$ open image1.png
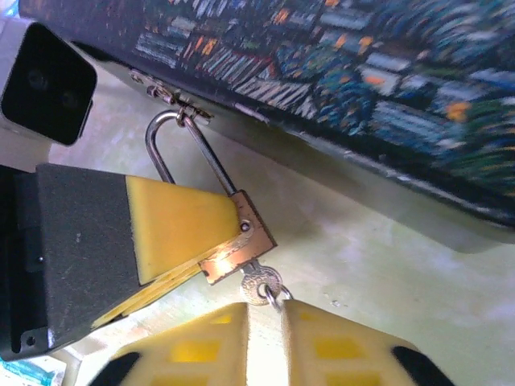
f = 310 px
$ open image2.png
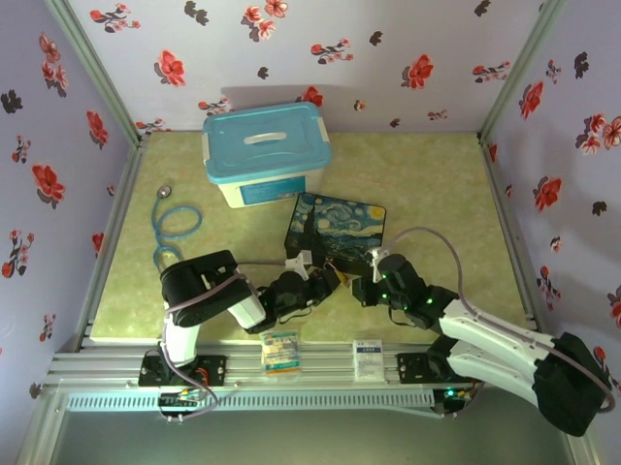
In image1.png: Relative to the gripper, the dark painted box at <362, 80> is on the right.
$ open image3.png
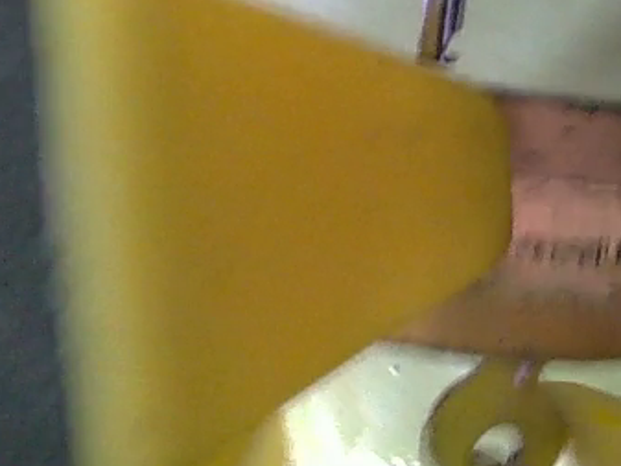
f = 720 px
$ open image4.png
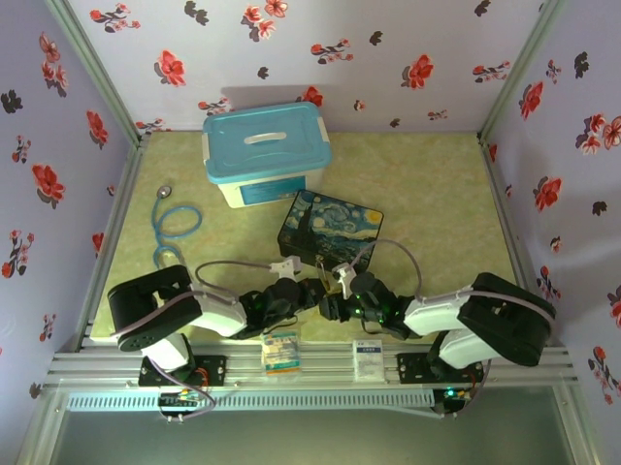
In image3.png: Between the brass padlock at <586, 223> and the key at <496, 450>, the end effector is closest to the key.
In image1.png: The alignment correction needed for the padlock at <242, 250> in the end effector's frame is 0.8 cm to the left and 0.4 cm up.
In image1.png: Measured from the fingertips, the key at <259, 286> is 2.5 cm away.
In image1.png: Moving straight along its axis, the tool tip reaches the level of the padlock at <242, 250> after 2.7 cm.
